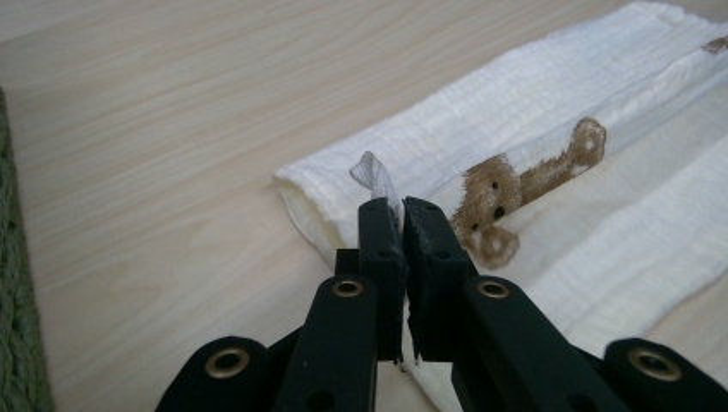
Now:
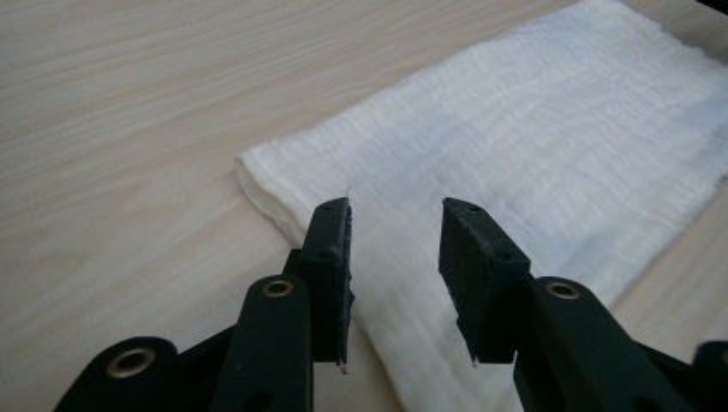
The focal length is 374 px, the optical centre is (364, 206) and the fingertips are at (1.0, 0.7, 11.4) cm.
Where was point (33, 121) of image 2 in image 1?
[115, 164]
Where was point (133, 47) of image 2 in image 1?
[196, 91]
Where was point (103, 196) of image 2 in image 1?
[173, 231]
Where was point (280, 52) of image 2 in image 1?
[325, 87]
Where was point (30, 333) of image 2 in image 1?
[116, 358]
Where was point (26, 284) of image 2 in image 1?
[112, 313]
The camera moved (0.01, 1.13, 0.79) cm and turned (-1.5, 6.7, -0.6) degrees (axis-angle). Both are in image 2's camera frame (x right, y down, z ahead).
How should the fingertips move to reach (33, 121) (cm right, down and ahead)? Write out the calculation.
Same point in image 1: (115, 164)
Lens distortion: small
Without the rotation = (115, 164) rotated by (1.5, -6.7, 0.6) degrees = (46, 147)
Disparity in y = 147 - 121 = 26 px
Pixels from centre = 147 - 206 = -59 px
Depth = (focal length × move down - pixels from centre × move ahead) / disparity = (374 × 1.13 - (-59) × 0.79) / 26 = (422.62 - (-46.61)) / 26 = 469.23 / 26 = 18.0 cm
Right of the camera ≈ -16.1 cm
Down from the camera ≈ -4.2 cm
Offset = (right, down, depth) - fingertips = (-16.1, -4.2, 18.0) - (1.0, 0.7, 11.4) = (-17.1, -4.9, 6.6) cm
Between the fingers? no
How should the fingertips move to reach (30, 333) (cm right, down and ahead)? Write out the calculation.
Same point in image 1: (116, 358)
Lens distortion: small
Without the rotation = (116, 358) rotated by (1.5, -6.7, 0.6) degrees = (49, 357)
Disparity in y = 357 - 333 = 24 px
Pixels from centre = 357 - 206 = 151 px
Depth = (focal length × move down - pixels from centre × move ahead) / disparity = (374 × 1.13 - 151 × 0.79) / 24 = (422.62 - 119.29) / 24 = 303.33 / 24 = 12.6 cm
Right of the camera ≈ -11.4 cm
Down from the camera ≈ 4.4 cm
Offset = (right, down, depth) - fingertips = (-11.4, 4.4, 12.6) - (1.0, 0.7, 11.4) = (-12.4, 3.7, 1.2) cm
Between the fingers? no
